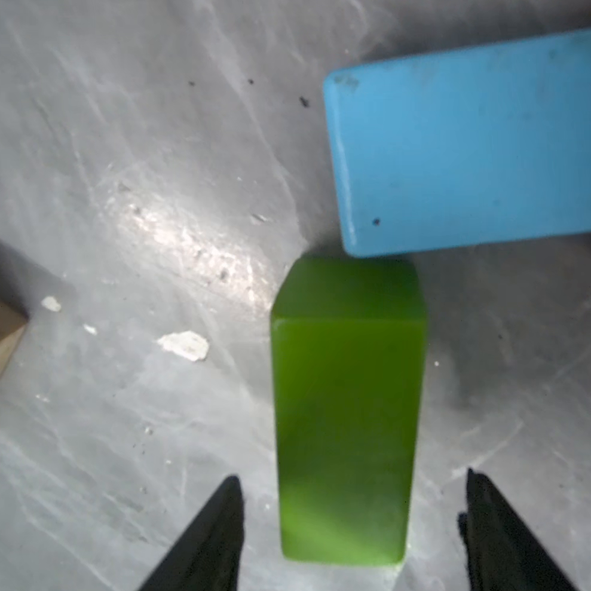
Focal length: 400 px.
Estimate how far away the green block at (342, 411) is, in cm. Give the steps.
Actual size ≈ 2.8 cm
Edge pixels: (275, 409), (418, 414)
Apparent size = √((418 − 275)² + (414 − 409)²) = 143 px
Distance from the camera = focal length × actual size / apparent size = 400 × 2.8 / 143 = 7.8 cm
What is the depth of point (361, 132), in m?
0.065
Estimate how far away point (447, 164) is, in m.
0.066
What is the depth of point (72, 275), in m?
0.105
